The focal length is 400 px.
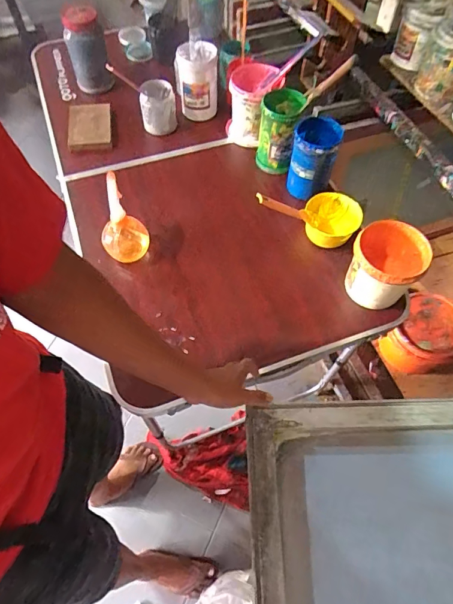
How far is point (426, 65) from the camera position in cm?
92.7

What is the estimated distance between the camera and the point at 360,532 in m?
0.55

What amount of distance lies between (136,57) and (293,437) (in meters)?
1.11

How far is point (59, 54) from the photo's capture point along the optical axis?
113.0 cm

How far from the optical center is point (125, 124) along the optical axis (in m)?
1.02

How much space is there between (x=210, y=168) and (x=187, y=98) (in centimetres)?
18.7

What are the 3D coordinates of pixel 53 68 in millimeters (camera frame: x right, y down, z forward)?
(-492, -664, 1135)

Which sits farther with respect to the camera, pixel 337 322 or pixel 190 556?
pixel 190 556

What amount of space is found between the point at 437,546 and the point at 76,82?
4.092 feet

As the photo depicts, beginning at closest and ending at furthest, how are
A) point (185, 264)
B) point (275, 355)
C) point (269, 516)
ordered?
point (269, 516)
point (275, 355)
point (185, 264)

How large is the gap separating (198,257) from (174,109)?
427 mm

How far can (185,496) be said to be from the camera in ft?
4.03

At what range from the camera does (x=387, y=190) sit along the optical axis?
118.3 cm

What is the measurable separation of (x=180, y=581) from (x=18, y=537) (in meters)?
0.76

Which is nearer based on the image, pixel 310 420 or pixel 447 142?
pixel 310 420

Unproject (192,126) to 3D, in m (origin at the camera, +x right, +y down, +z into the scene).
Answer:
(-0.087, -0.453, 1.033)

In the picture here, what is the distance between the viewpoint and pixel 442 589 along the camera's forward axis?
0.52m

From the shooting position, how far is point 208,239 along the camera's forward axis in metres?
0.84

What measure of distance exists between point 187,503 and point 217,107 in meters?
1.13

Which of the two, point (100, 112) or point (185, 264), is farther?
point (100, 112)

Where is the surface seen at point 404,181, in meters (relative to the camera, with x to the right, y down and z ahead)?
(0.503, -0.341, 1.130)

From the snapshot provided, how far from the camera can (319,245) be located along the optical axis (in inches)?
32.55

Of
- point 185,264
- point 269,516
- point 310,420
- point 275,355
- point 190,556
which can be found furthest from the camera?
point 190,556
